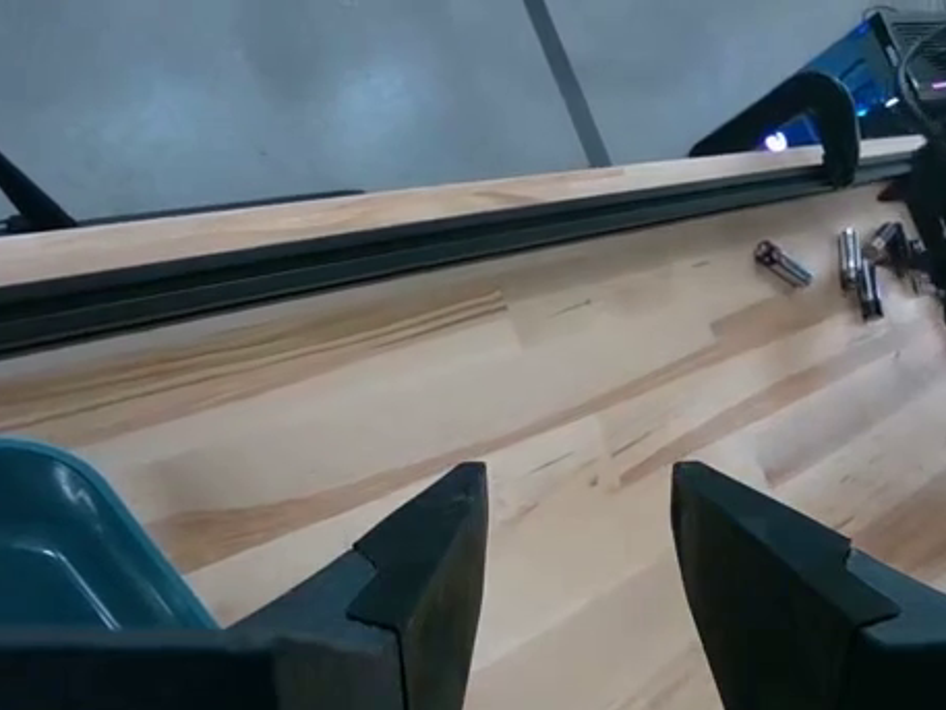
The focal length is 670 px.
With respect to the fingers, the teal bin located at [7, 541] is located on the left.
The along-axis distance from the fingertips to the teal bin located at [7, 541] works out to 9.2 centimeters.
